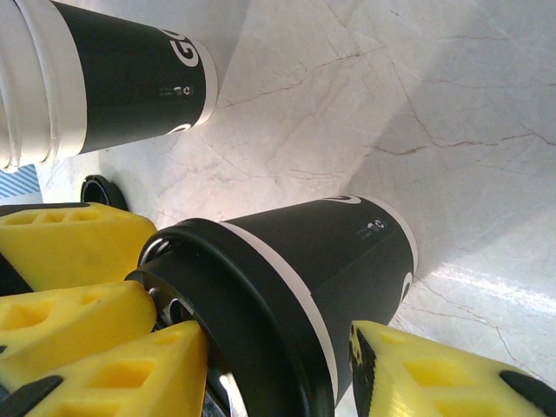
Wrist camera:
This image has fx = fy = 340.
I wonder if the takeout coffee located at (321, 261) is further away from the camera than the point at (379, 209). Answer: no
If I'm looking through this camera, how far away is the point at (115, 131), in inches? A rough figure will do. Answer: 8 inches
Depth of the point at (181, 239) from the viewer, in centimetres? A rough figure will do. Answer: 10 centimetres
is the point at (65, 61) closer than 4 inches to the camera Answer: no
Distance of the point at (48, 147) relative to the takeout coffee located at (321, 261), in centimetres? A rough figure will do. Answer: 15 centimetres
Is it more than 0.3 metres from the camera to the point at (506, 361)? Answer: no
